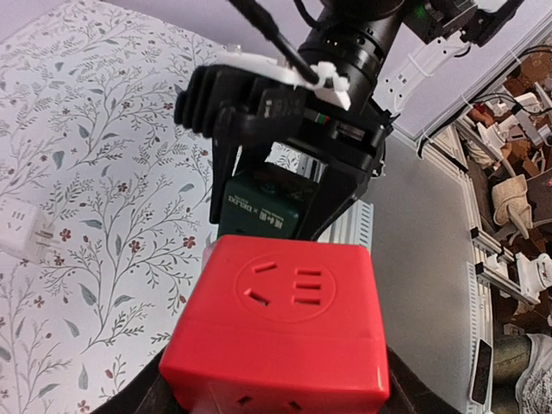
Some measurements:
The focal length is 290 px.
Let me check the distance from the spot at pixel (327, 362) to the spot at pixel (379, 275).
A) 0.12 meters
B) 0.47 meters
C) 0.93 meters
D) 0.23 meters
B)

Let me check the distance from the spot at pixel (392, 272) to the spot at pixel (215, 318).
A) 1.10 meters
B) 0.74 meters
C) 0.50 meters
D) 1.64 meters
C)

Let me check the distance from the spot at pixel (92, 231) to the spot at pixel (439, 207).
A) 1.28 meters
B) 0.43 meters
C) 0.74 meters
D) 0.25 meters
C)

